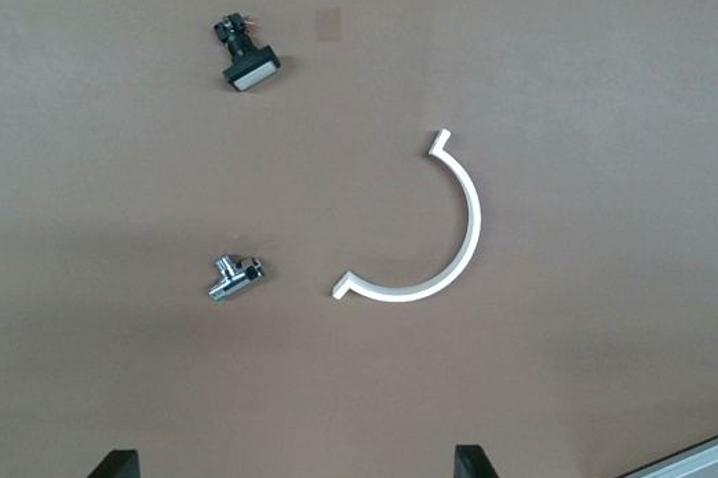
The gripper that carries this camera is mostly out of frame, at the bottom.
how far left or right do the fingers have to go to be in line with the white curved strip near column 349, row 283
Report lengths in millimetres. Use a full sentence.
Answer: The left/right displacement of the white curved strip near column 349, row 283 relative to the tool tip is 25 mm right.
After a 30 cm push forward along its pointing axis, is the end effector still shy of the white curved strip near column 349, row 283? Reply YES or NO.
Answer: YES.
